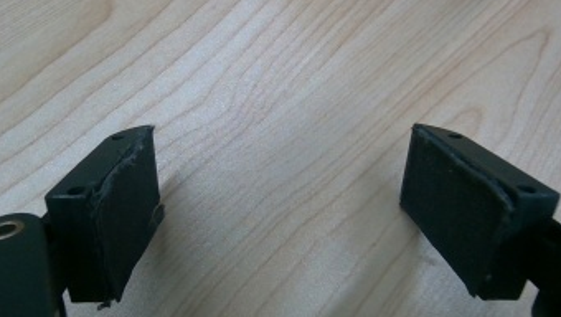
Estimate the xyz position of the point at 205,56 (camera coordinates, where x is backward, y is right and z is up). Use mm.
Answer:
(-124, -26, 36)

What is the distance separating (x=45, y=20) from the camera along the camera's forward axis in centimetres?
12.7

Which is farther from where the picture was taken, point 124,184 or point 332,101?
point 332,101

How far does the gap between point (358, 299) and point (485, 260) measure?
3.5cm

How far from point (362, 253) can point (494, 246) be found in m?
0.04

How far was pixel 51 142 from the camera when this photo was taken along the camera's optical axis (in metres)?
0.11

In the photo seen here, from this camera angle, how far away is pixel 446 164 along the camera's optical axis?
0.250 feet

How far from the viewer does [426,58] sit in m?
0.13

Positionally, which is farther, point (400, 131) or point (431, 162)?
point (400, 131)

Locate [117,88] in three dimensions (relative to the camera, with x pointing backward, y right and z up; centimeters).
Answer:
(-11.6, -5.5, 2.4)

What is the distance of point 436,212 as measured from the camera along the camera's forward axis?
8.3 cm

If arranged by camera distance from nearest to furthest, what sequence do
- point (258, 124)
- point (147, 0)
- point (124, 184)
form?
point (124, 184)
point (258, 124)
point (147, 0)

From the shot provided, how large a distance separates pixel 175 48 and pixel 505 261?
11.3 cm

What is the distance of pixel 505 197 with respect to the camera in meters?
0.06

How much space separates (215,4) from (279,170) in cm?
7.3

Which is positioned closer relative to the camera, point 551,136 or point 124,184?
point 124,184

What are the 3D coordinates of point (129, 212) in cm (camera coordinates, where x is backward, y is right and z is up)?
(-7.1, -3.1, -1.1)

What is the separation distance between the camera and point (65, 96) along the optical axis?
0.11 metres

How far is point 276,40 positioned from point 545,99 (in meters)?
0.09

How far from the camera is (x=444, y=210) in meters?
0.08

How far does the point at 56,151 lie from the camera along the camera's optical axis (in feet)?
0.35

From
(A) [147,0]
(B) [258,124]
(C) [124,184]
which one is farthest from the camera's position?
(A) [147,0]

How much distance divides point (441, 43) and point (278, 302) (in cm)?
10.6
